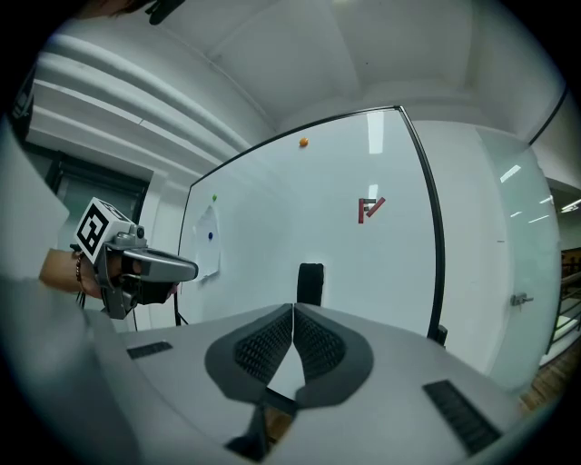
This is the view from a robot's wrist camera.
Ranking pixel [366, 260] and pixel [312, 282] by depth, the farther comes out as pixel [312, 282].
The estimated distance from pixel [325, 189] to the eraser at [310, 284] is 23.5 centimeters.
Along the camera's viewing axis, the eraser at [310, 284] is 30.4 centimeters out.
